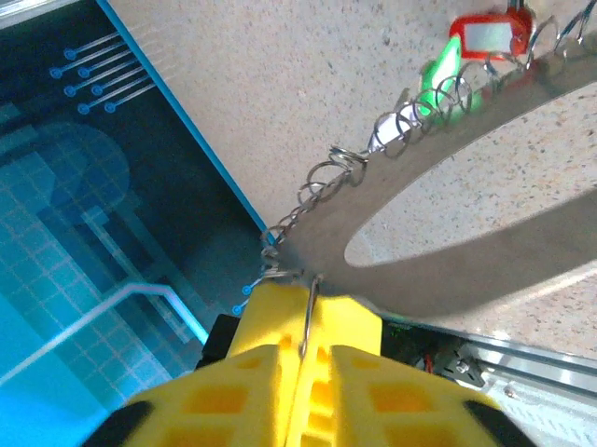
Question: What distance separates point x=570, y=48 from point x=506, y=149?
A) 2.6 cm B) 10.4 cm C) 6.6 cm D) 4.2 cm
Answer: C

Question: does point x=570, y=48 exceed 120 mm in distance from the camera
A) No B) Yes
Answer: B

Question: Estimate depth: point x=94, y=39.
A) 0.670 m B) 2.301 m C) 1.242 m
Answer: A

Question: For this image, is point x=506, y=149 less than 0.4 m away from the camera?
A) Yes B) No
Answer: A

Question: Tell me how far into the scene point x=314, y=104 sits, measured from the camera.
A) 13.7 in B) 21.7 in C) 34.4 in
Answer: A

